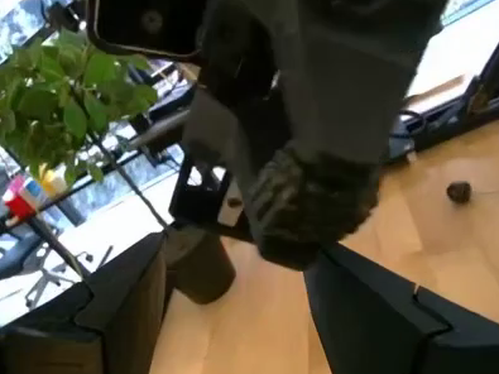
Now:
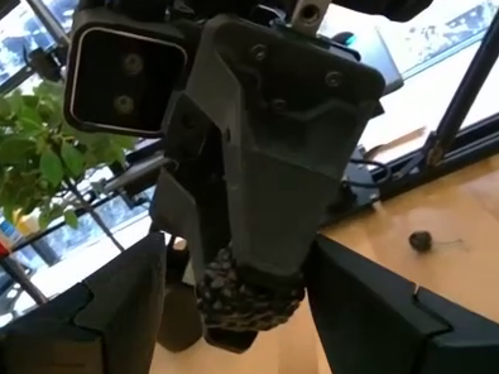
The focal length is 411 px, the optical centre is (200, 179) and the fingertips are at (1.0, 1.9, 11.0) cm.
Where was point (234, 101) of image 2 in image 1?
out of view
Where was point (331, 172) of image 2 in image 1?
[406, 63]
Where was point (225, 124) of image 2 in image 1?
[274, 19]
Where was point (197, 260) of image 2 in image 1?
[245, 175]
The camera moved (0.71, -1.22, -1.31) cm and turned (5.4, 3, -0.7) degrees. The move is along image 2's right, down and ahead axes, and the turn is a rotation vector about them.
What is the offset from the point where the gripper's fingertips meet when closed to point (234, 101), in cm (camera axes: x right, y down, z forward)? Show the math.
In image 1: out of view, so can't triangulate
Depth: about 12.6 cm
Right of the camera = (x - centre x) * depth / focal length = (234 - 200) * 12.6 / 411 = 1.0 cm
Down from the camera = (y - centre y) * depth / focal length = (101 - 179) * 12.6 / 411 = -2.4 cm
From the fingertips = (right, down, depth) - fingertips = (1.0, -2.4, 12.6) - (1.0, 1.9, 11.0) = (0.0, -4.3, 1.6) cm
Between the fingers? no
